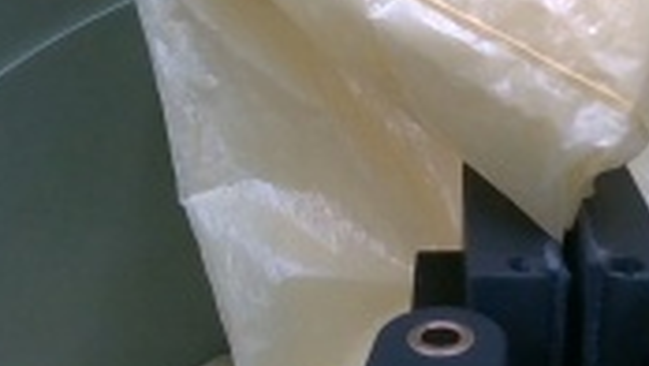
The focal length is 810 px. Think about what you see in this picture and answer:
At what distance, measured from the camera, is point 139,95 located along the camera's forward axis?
0.639 feet

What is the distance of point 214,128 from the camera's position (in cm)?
13.1

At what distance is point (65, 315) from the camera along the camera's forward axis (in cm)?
20.1

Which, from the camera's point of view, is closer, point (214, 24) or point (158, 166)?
point (214, 24)

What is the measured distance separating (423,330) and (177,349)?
0.532 feet

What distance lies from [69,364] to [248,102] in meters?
0.108

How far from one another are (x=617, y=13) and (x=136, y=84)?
0.132 metres

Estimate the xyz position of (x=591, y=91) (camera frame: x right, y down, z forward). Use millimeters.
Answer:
(29, -10, 84)

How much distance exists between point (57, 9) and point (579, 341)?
0.454 feet

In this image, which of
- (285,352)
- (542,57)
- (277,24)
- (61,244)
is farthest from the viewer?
(61,244)

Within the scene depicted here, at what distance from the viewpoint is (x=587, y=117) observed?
0.275 feet

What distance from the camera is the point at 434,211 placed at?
0.112m

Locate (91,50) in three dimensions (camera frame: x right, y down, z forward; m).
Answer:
(-0.049, -0.029, 0.186)

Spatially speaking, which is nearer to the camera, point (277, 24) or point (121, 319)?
point (277, 24)

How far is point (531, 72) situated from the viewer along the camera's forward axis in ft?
0.277

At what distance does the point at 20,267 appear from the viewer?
7.53 inches

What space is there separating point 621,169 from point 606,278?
0.023m

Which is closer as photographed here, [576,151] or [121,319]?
[576,151]

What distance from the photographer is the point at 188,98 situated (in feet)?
0.428

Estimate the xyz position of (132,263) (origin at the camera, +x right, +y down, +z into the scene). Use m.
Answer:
(-0.045, 0.019, 0.209)

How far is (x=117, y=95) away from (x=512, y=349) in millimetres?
136

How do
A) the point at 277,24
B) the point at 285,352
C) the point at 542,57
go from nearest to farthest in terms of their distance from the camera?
the point at 542,57, the point at 277,24, the point at 285,352

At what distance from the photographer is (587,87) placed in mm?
84
